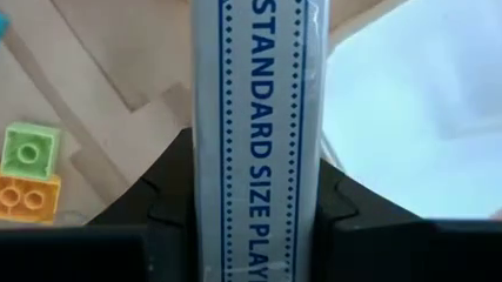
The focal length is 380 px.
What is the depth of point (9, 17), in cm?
26.6
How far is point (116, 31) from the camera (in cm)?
27.5
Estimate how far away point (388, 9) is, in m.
0.293
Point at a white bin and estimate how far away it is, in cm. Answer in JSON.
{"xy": [449, 99], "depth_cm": 30.4}
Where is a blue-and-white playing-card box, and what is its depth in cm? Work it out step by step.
Position in the image: (252, 52)
Opposite edges: (194, 106), (322, 106)
Size in pixels = 322 - 194 = 128 px
Actual size ≈ 1.9 cm
Distance from the camera = focal length * actual size / size in pixels = 380 * 1.9 / 128 = 5.6 cm
